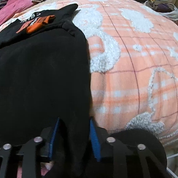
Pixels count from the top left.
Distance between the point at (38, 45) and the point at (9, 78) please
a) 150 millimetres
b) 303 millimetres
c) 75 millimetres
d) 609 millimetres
c
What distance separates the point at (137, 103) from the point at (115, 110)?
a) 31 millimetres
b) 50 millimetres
a
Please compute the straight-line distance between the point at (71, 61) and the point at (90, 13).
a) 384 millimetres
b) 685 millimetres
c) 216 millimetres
c
